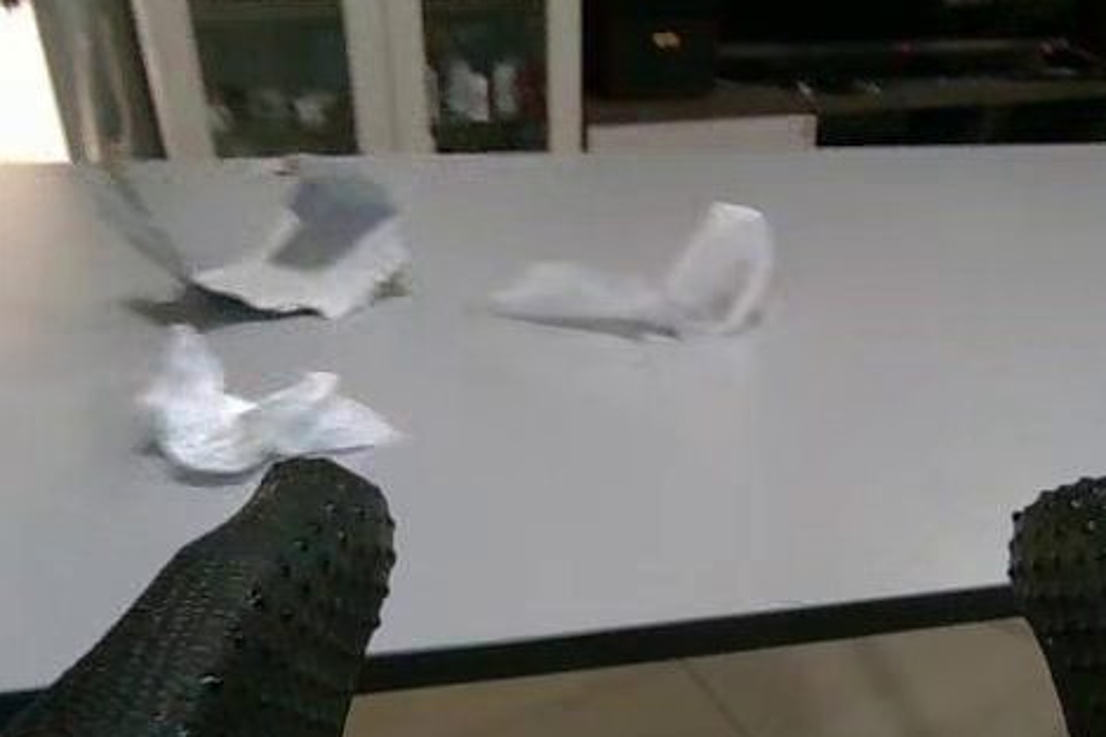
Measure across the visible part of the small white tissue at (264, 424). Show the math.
Physical span ~ 7.8 cm
Opposite edges: (148, 385), (345, 451)
Apparent span = sqrt((345 - 148)**2 + (451 - 385)**2) = 208 px
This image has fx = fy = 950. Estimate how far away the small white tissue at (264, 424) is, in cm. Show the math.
Distance = focal length * physical span / apparent span = 950 * 7.8 / 208 = 35.6 cm
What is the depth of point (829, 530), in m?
0.33
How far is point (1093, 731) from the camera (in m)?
0.09
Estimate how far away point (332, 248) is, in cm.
56.4
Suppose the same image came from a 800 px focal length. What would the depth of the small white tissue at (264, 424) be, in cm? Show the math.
Distance = focal length * physical span / apparent span = 800 * 7.8 / 208 = 30.0 cm
